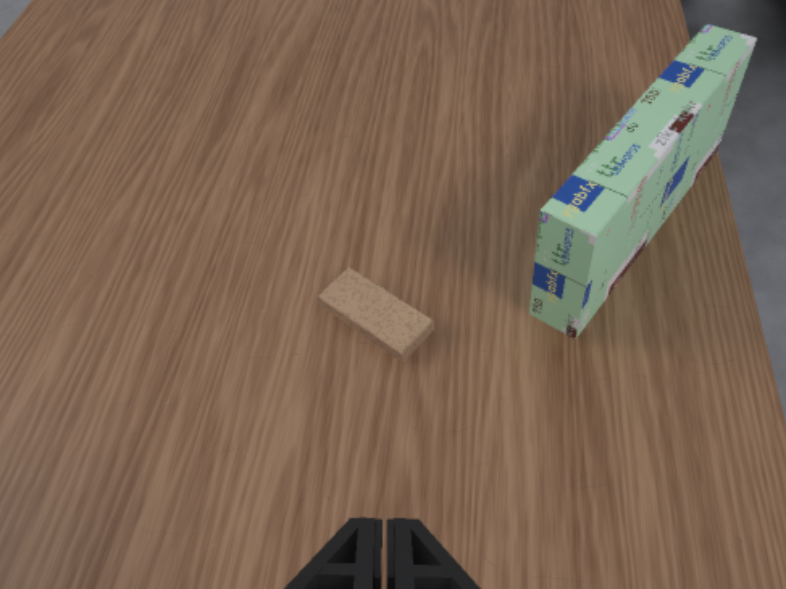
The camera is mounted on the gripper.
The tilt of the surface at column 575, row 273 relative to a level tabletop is 90°.
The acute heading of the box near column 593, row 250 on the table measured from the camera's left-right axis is 51°.
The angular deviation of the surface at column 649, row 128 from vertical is 90°.
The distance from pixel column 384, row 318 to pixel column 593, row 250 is 4.1 in.
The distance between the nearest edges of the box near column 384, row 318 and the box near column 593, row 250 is 1.8 in.
